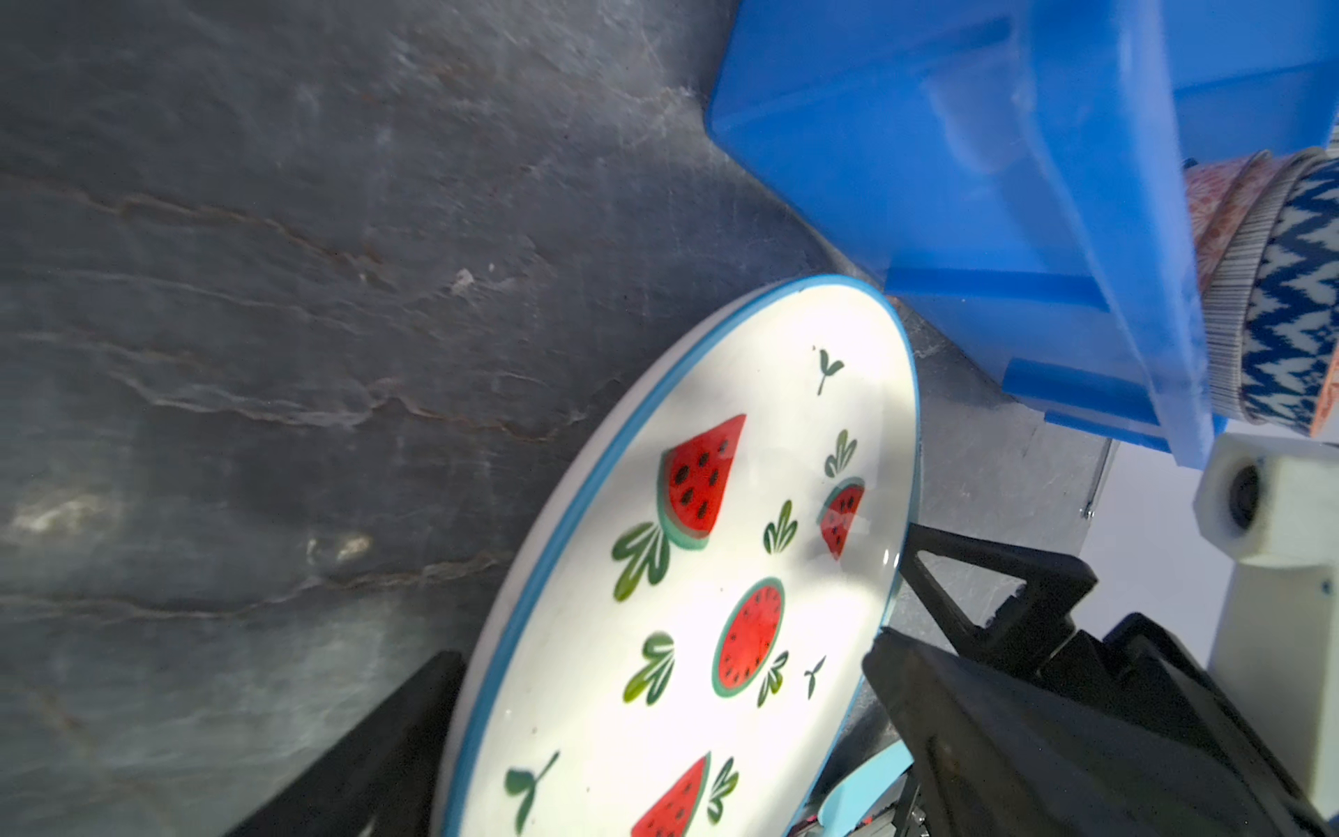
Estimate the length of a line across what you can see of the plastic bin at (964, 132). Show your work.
Real size: about 10.7 cm
Opposite edges: (724, 59), (1185, 209)
Size in the image = sqrt((1185 - 724)^2 + (209 - 59)^2) = 485 px
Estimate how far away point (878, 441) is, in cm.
19.2
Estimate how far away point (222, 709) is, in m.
0.101
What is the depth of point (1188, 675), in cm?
16.2
